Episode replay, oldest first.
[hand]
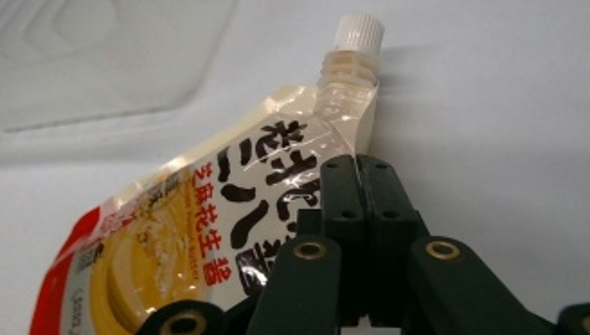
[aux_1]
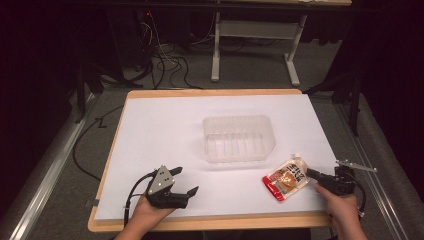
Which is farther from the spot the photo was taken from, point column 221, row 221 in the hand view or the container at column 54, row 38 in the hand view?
container at column 54, row 38 in the hand view
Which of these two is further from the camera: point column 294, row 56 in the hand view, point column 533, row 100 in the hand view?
point column 294, row 56 in the hand view
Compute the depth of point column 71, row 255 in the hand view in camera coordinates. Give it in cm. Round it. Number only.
16
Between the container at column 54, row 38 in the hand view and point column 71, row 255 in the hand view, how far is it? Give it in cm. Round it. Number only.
11
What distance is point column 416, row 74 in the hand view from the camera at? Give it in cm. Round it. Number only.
15
